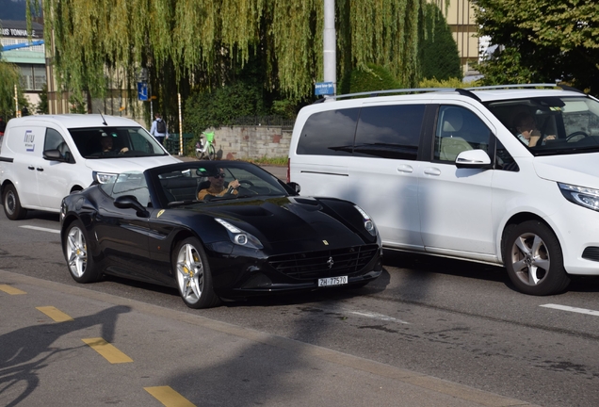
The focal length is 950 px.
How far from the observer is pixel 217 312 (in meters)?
8.51

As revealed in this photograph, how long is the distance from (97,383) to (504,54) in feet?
53.4

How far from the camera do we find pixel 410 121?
1037cm

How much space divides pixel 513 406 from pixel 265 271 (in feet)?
10.7

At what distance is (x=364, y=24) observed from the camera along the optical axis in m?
27.4

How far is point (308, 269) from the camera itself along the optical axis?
8391 mm

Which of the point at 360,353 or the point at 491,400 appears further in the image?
the point at 360,353

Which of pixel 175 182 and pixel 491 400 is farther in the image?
pixel 175 182

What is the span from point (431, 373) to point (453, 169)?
12.9 ft

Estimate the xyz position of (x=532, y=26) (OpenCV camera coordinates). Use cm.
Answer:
(463, -350, 1878)

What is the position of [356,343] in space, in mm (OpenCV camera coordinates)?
(429, 1053, 7125)

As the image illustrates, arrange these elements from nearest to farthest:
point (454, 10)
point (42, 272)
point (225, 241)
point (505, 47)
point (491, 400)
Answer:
point (491, 400), point (225, 241), point (42, 272), point (505, 47), point (454, 10)

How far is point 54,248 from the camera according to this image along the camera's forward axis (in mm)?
13562

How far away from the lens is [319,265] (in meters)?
8.45

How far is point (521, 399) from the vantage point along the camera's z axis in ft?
18.0

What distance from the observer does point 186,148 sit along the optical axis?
36.7m

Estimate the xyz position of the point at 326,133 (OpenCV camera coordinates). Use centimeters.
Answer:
(33, -85, 1148)

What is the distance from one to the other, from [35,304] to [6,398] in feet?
10.8

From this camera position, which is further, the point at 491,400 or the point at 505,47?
the point at 505,47

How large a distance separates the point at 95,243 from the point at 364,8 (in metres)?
18.6

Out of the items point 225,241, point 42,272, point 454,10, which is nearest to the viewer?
point 225,241

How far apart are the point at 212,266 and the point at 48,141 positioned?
29.5 feet

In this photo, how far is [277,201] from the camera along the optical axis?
9383 mm
